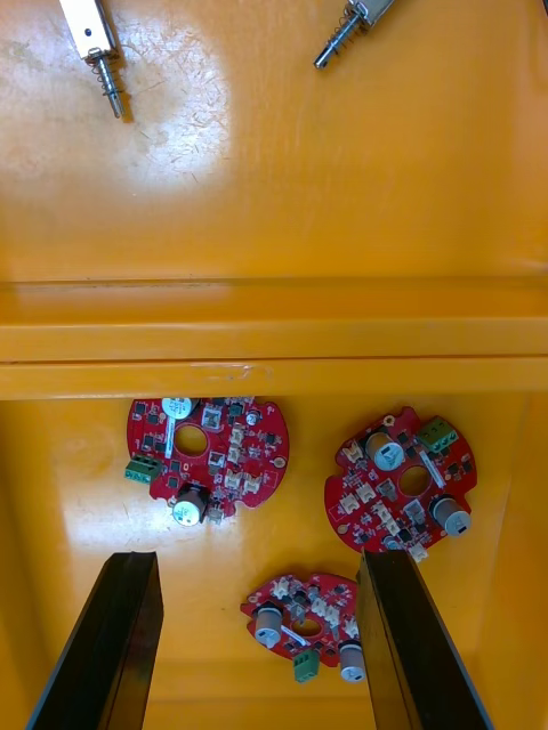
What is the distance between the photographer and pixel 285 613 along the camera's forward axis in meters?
0.286

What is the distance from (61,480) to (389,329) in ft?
0.687

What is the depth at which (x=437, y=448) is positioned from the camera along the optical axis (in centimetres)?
24.0

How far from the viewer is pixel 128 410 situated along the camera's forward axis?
9.80 inches

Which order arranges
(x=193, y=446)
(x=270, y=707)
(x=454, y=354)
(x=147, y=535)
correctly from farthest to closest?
(x=270, y=707), (x=147, y=535), (x=193, y=446), (x=454, y=354)

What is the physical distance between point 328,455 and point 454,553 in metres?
0.113

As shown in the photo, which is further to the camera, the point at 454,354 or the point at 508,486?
the point at 508,486

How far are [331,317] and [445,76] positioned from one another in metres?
0.126

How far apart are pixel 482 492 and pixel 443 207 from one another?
170mm

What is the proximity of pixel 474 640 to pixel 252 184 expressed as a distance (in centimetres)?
33.3

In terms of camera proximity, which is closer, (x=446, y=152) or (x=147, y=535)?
(x=446, y=152)

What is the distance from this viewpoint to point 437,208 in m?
0.216

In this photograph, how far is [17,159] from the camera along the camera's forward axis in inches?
8.15

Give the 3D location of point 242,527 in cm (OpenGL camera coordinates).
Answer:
(-1.3, -10.6, -27.3)

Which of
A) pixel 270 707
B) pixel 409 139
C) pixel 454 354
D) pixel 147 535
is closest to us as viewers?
pixel 454 354

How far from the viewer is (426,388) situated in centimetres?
17.7

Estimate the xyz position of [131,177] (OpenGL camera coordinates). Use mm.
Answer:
(-62, 83, -210)

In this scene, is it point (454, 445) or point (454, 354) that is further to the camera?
point (454, 445)

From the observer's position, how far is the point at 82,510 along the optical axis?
270mm

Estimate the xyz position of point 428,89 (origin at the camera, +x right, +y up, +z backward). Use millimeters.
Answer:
(74, 119, -199)

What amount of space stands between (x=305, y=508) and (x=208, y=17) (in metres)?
0.254

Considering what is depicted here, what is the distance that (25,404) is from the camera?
24.8 centimetres

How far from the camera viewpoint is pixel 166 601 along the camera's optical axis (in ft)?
0.960
